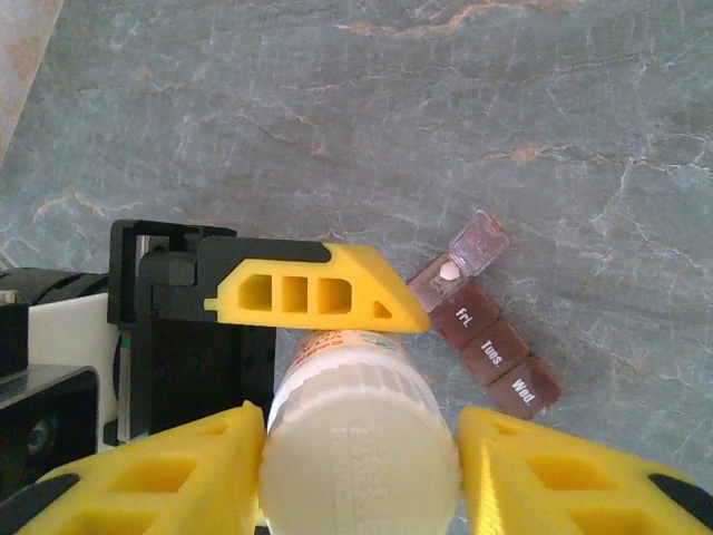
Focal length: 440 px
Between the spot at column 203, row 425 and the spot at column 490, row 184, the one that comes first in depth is the spot at column 203, row 425.
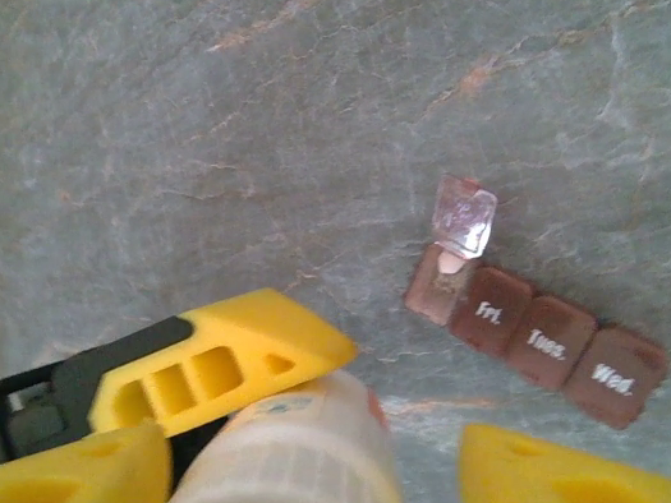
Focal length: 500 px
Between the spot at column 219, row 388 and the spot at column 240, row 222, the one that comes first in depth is the spot at column 219, row 388.
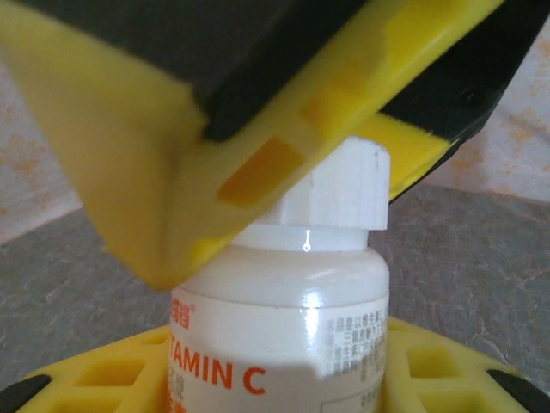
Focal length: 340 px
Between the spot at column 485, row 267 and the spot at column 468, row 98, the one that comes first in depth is the spot at column 468, row 98.
